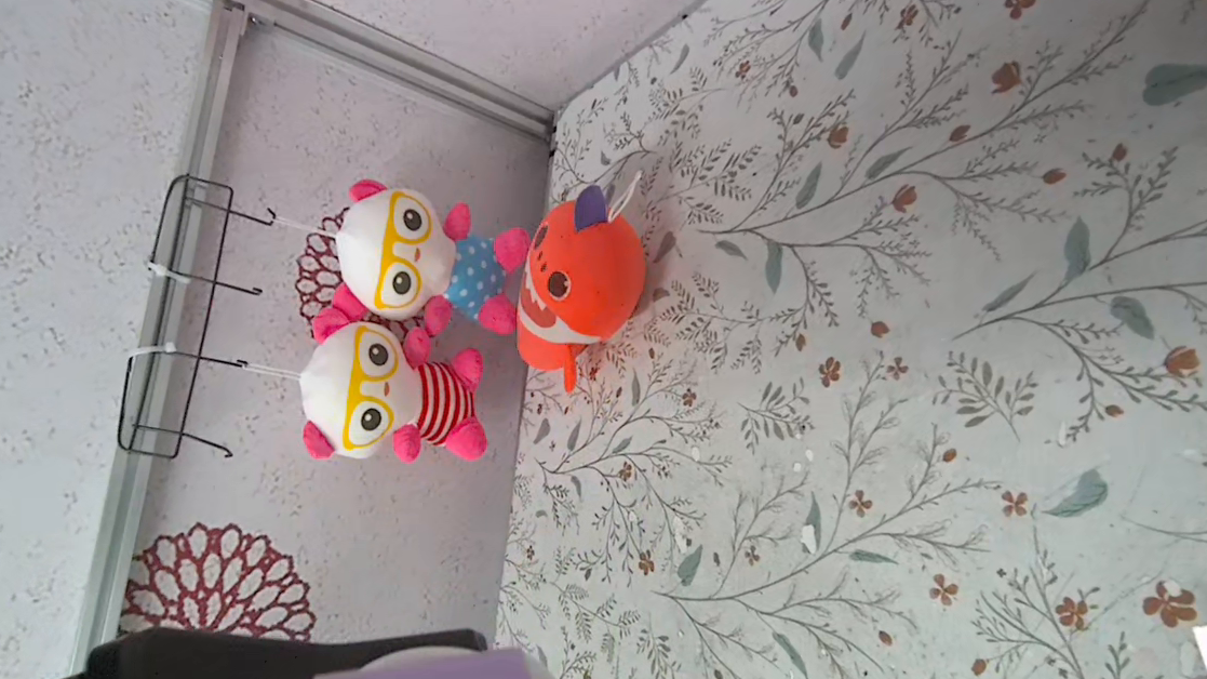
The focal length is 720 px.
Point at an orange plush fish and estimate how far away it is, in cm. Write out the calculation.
Position in the image: (586, 266)
Edge pixels: (531, 250), (624, 322)
Span in pixels = √((624 − 531)² + (322 − 250)²) = 118 px
True span ≈ 9.7 cm
Distance from the camera = focal length × true span / span in pixels = 720 × 9.7 / 118 = 59.2 cm
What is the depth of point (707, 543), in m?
0.520
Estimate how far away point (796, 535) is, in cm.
45.6
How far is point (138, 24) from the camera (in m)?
0.701
